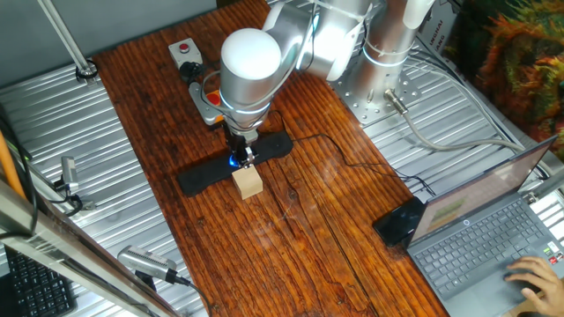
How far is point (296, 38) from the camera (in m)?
0.69
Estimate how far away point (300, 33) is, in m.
0.69
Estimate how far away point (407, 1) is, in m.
0.89
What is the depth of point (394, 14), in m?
0.95
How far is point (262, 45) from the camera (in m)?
0.61
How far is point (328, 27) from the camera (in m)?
0.69
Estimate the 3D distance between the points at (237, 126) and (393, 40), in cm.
48.0
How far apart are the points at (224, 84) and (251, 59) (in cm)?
10.7
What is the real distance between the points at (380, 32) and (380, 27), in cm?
1.1
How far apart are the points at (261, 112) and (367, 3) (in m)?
0.26
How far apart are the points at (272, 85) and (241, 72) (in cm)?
7.8
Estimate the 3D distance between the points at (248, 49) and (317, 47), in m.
0.15
